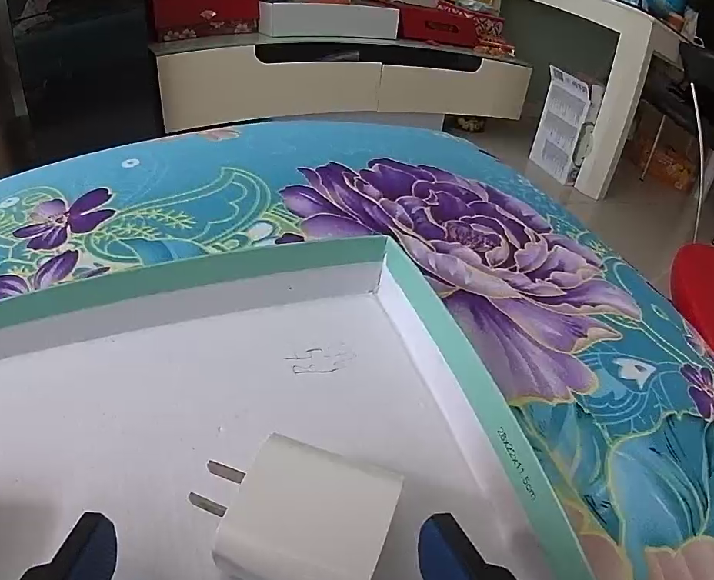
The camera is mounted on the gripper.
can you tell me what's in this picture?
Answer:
a white two-prong plug adapter sits in a shallow white box with a green rim, on a blue floral cloth in a room with a low cabinet behind, and two gripper tips show at the bottom.
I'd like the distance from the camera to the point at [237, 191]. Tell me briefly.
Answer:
28.6 cm.
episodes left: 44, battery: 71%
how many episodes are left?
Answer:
44 episodes left
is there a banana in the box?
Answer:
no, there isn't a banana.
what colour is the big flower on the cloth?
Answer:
the big flower is purple.
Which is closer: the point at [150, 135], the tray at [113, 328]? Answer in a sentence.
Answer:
The tray at [113, 328] is in front.
